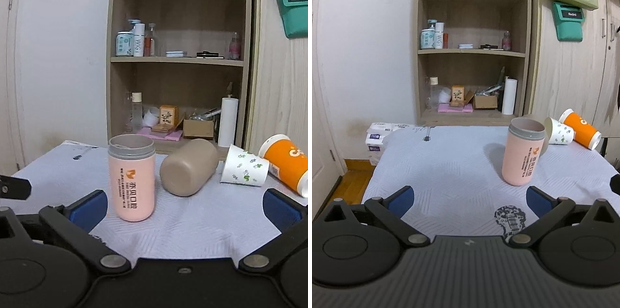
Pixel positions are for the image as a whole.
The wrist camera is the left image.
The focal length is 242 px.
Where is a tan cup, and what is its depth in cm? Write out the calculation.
Location: (189, 172)
Edge pixels: (173, 151), (205, 183)
Size in the image = √((205 − 173)² + (183 − 151)²) = 45 px
Actual size ≈ 7.3 cm
Depth = focal length × actual size ÷ size in the image = 242 × 7.3 ÷ 45 = 39.3 cm
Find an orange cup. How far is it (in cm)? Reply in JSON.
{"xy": [292, 168], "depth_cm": 41.3}
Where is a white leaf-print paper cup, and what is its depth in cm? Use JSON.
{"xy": [244, 168], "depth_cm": 42.0}
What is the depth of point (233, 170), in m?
0.42
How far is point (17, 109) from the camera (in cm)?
124.9
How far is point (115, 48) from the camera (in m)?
0.80
